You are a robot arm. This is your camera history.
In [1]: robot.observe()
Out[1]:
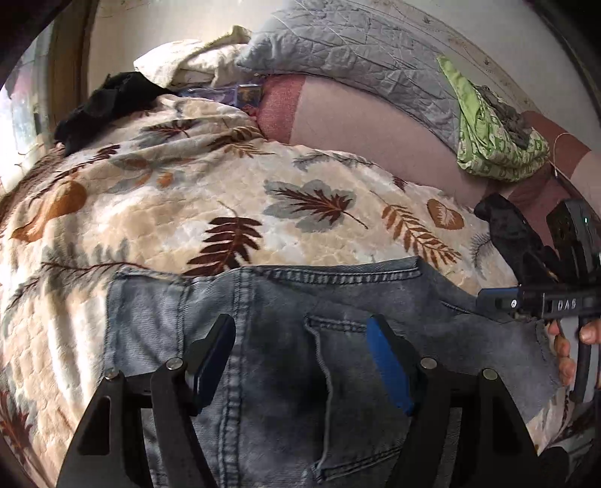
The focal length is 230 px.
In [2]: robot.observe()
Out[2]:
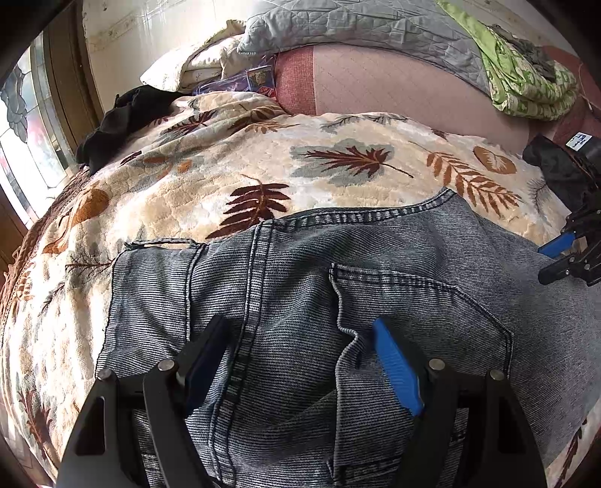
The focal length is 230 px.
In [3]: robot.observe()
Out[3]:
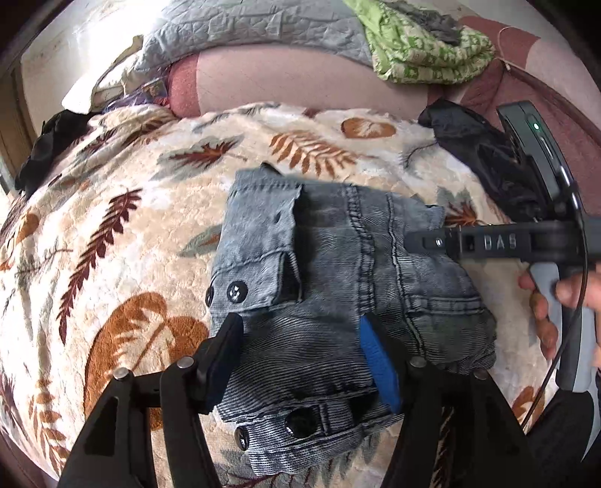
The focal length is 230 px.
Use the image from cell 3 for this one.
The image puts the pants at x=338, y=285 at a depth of 13cm.
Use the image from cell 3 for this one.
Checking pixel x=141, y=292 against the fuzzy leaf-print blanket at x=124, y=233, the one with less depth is pixel x=141, y=292.
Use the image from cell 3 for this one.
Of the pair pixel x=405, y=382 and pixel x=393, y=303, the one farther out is pixel x=393, y=303.
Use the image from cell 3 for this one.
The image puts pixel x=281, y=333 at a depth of 11cm.
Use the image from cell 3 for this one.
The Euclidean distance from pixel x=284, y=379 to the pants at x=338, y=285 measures 6cm.
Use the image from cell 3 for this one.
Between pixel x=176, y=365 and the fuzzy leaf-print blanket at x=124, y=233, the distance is 22cm.
